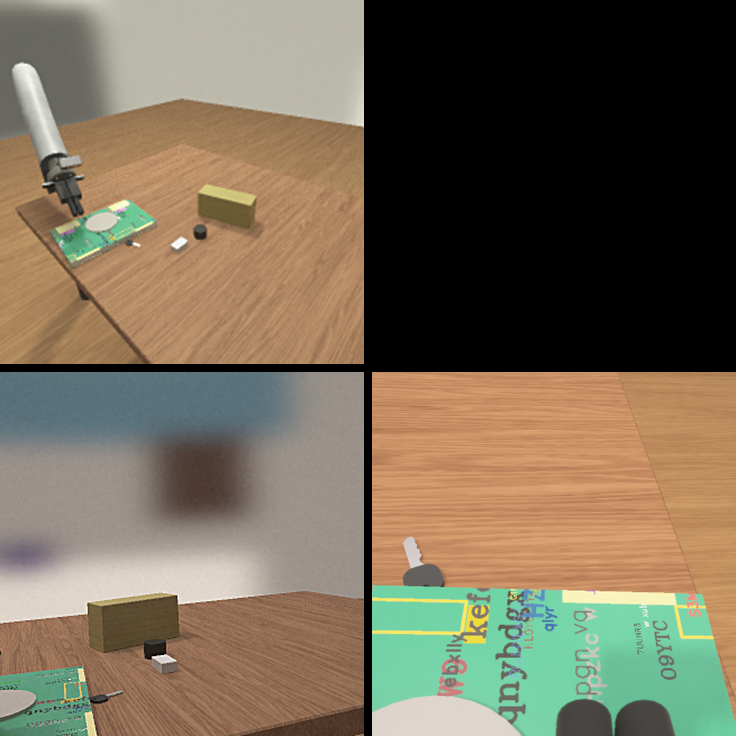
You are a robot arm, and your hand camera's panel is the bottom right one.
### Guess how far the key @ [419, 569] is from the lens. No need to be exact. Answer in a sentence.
The key @ [419, 569] has a depth from the camera of 0.22 m.

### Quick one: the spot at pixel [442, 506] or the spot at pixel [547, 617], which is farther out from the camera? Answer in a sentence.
Between the spot at pixel [547, 617] and the spot at pixel [442, 506], the object deeper in the scene is the spot at pixel [442, 506].

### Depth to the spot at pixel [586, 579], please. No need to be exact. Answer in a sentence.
The spot at pixel [586, 579] appears at a camera distance of 0.23 m.

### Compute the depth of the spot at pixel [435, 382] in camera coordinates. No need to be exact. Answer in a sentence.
The spot at pixel [435, 382] appears at a camera distance of 0.34 m.

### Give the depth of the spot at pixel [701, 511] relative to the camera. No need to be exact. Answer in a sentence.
The camera depth at the spot at pixel [701, 511] is 1.48 m.

